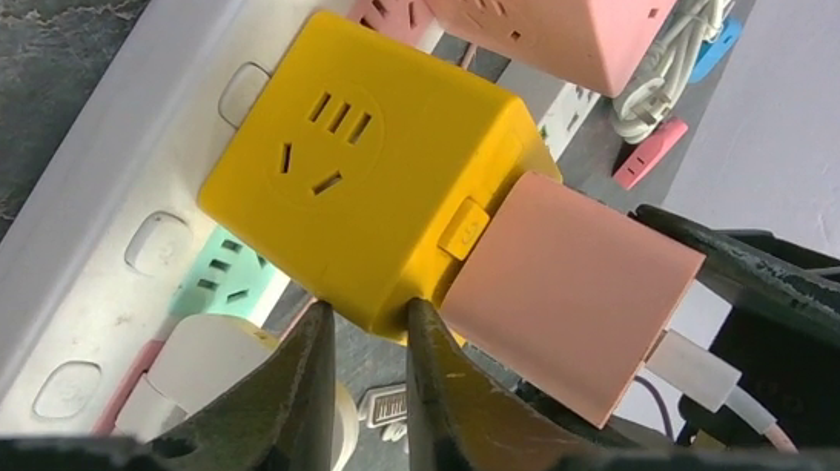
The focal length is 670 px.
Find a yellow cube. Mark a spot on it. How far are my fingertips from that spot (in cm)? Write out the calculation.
Where the fingertips would meet: at (365, 309), depth ~ 14.9 cm
Yellow cube: at (384, 148), depth ~ 14.4 cm
Forward = object depth - fingertip depth = 14.4 - 14.9 = -0.5 cm
Right of the fingertips ~ 0.4 cm
Down from the fingertips ~ -3.5 cm
Total distance = sqrt(forward**2 + right**2 + down**2) = sqrt((-0.5)**2 + 0.4**2 + (-3.5)**2) = 3.6 cm
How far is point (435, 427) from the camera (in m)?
0.080
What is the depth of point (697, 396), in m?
0.135
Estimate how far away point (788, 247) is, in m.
0.194
